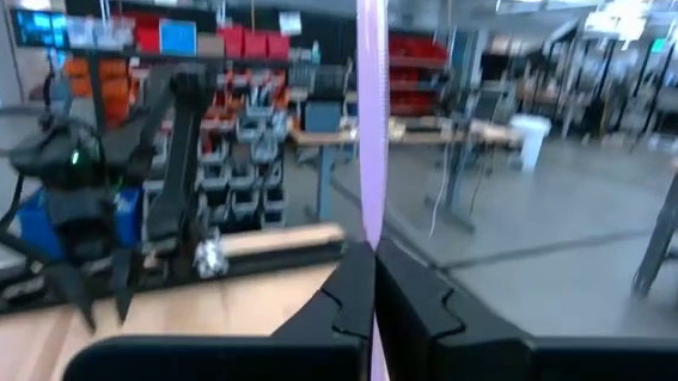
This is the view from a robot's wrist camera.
**Is the camera more than 0.03 metres away from pixel (411, 337)?
[a] Yes
[b] No**
[a]

**Distance from pixel (655, 118) to pixel (504, 68)?
[a] 2.12 metres
[b] 1.07 metres**
[a]

**Any idea how far pixel (327, 105) is from pixel (397, 165)?
[a] 1.14 metres
[b] 0.54 metres
[c] 2.39 metres
[d] 0.26 metres**
[c]

**depth from camera for pixel (457, 214)
[a] 3.24 metres
[b] 5.54 metres**
[a]

**What is the Euclidean distance between pixel (526, 313) and pixel (411, 337)?
[a] 2.38 metres
[b] 1.67 metres**
[a]

**How far back from the lens is pixel (327, 105)?
[a] 4.84 metres
[b] 2.47 metres
[c] 1.26 metres
[d] 0.64 metres**
[b]

**What is the depth separation between pixel (526, 313) and pixel (397, 165), the farther of the two?
[a] 2.59 metres
[b] 1.29 metres**
[a]

**Give the depth of pixel (655, 118) relative to the camera.
[a] 9.56 metres
[b] 5.21 metres
[c] 2.84 metres
[d] 17.54 metres**
[b]

